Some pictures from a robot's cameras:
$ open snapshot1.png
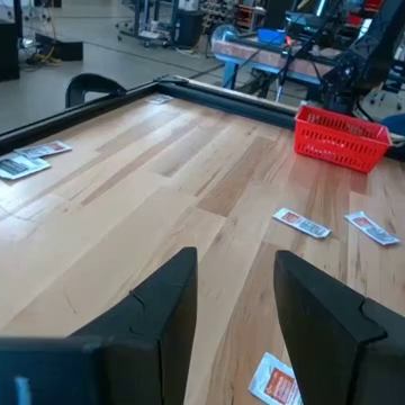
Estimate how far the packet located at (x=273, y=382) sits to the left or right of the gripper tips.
Right 32 mm.

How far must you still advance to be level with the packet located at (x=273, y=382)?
91 mm.

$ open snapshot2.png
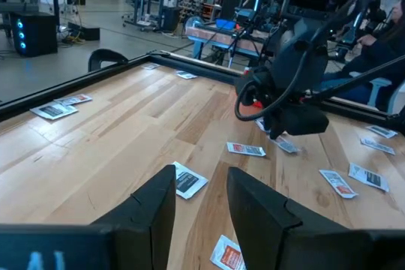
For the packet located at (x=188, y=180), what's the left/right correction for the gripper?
Left 5 mm.

